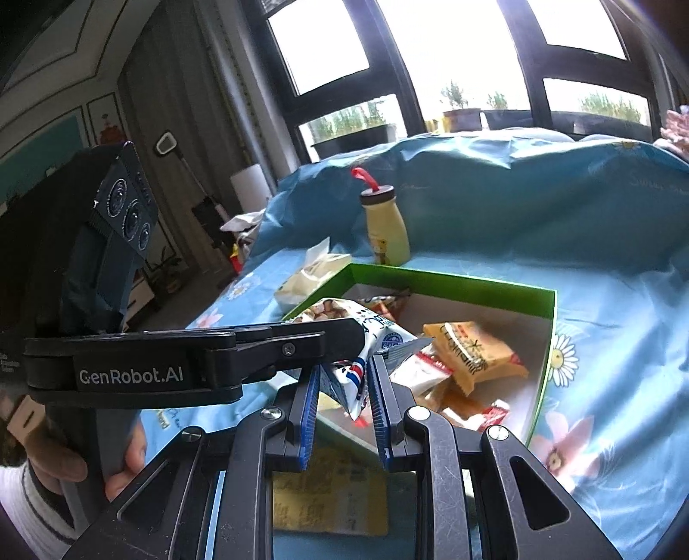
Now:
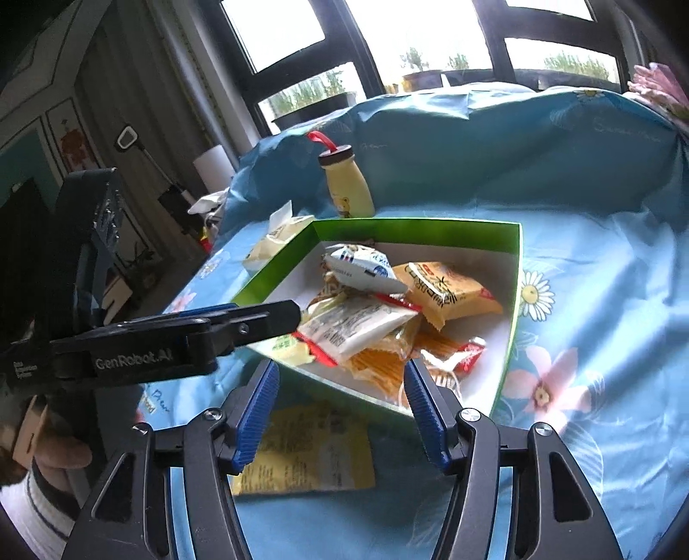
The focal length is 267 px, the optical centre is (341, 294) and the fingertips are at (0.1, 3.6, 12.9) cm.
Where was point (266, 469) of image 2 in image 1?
[281, 507]
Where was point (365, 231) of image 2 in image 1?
[402, 280]
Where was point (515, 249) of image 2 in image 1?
[549, 314]
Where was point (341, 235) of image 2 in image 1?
[378, 281]
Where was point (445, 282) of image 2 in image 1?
[478, 346]
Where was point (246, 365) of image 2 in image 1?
[269, 399]
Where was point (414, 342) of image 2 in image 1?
[441, 401]
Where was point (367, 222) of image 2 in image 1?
[405, 272]
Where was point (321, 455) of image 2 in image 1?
[339, 500]
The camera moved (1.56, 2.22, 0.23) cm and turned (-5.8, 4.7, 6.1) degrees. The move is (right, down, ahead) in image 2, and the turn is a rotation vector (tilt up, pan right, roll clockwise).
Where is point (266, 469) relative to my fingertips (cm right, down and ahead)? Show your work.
Same point in image 1: (281, 507)
Lens distortion: too large to triangulate
Estimated depth ~ 18.0 cm
Right of the camera ~ -6.3 cm
Down from the camera ~ 14.5 cm
From the fingertips = (right, down, depth) - fingertips = (-6.3, 14.5, 18.0) - (0.1, 3.6, 12.9) = (-6.4, 10.9, 5.1) cm
If I closed now, would that point be between the fingertips? no
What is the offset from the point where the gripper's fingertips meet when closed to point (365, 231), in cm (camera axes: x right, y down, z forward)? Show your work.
Same point in image 1: (402, 280)
Lens distortion: too large to triangulate
Estimated depth ~ 32.4 cm
Right of the camera ~ 2.9 cm
Down from the camera ~ -7.9 cm
From the fingertips = (right, down, depth) - fingertips = (2.9, -7.9, 32.4) - (0.1, 3.6, 12.9) = (2.8, -11.5, 19.5) cm
If I closed now, would that point be between the fingertips? no
